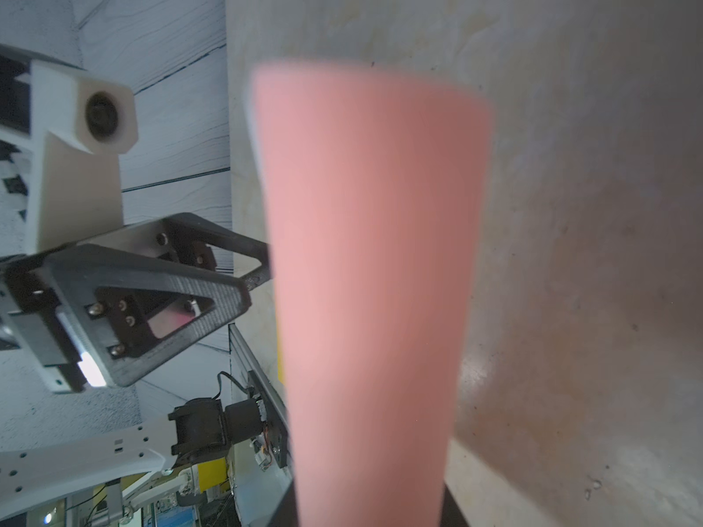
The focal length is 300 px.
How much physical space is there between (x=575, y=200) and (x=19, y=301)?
234 mm

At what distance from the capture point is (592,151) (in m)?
0.117

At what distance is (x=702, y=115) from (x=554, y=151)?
43 millimetres

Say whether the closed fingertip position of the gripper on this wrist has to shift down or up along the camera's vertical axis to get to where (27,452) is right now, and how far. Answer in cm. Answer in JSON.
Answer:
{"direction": "down", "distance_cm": 15.6}

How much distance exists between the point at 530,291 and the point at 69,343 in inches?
8.32

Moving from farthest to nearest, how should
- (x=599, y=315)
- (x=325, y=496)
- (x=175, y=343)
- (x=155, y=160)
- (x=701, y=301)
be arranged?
(x=155, y=160) > (x=175, y=343) > (x=599, y=315) > (x=701, y=301) > (x=325, y=496)

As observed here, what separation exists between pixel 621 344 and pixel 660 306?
1.9 centimetres

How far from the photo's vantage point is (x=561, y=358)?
0.128m

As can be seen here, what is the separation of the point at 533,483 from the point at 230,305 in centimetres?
17.1

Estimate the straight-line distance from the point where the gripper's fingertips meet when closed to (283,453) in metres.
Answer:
0.435

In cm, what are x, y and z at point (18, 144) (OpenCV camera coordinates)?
(-13.9, -4.6, 13.5)

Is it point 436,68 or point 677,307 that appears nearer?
point 677,307

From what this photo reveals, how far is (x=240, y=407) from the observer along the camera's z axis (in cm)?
50.8

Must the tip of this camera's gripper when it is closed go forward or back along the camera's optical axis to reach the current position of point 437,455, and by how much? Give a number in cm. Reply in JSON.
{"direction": "back", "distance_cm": 2.2}

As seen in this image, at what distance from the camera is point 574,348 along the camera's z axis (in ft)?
0.406

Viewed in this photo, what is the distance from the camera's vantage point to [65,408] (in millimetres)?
637

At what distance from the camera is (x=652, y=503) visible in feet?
0.337

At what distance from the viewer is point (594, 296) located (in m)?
0.117

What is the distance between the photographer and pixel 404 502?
6.5cm

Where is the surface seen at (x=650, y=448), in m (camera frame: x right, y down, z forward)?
(0.115, 0.066, 0.103)

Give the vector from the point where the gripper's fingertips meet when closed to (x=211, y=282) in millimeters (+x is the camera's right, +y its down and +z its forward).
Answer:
(-67, -48, 40)

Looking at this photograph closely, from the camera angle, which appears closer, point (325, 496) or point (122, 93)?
point (325, 496)

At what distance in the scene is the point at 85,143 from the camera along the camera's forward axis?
13.8 centimetres

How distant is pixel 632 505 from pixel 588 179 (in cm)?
12.4

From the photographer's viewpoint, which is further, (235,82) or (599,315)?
(235,82)

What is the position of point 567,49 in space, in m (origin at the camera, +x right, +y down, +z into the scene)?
(0.091, -0.083, 0.123)

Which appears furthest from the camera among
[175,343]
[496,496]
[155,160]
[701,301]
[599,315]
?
[155,160]
